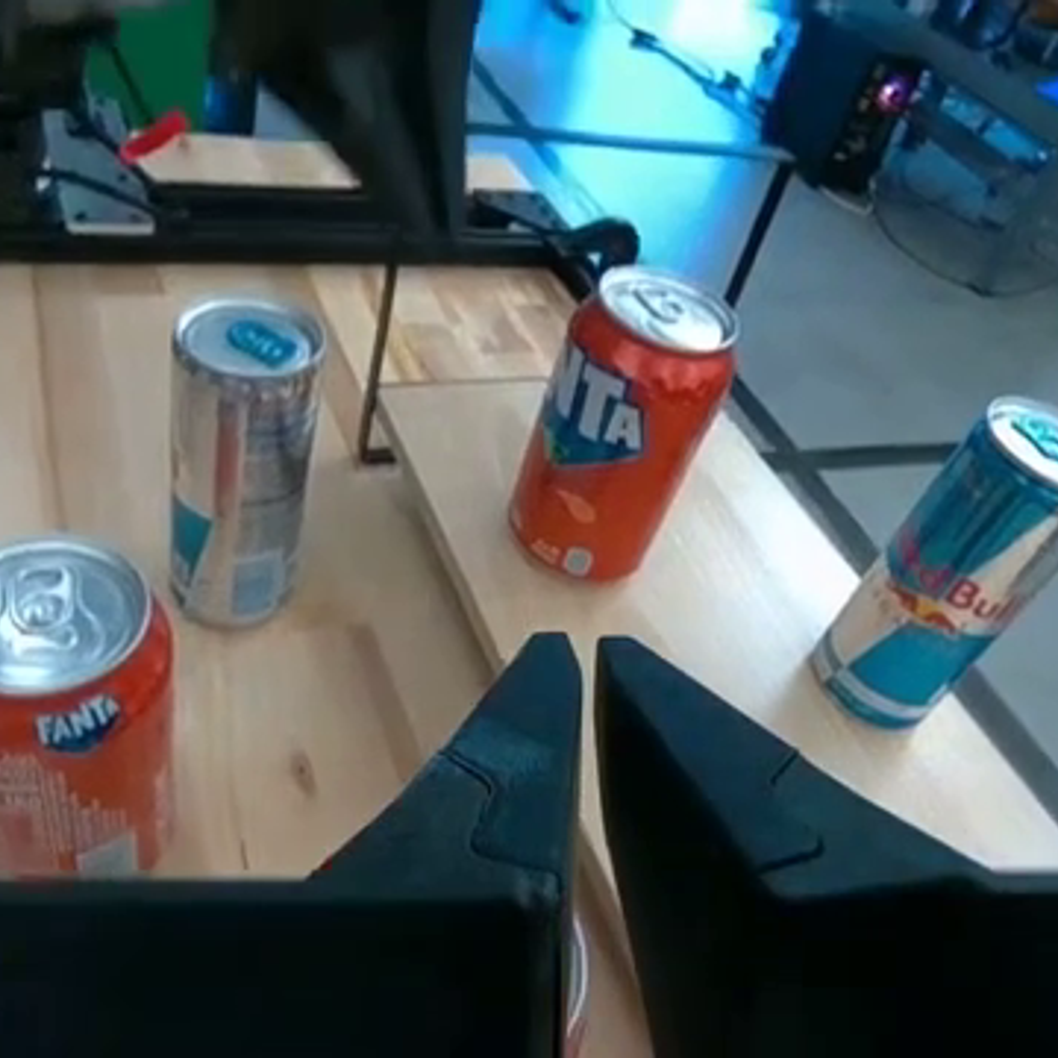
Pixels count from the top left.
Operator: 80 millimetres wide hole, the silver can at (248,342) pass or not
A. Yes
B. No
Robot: A
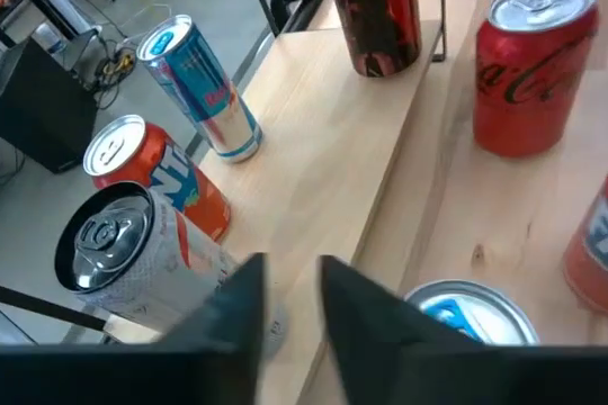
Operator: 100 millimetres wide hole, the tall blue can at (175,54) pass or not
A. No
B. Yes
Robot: B
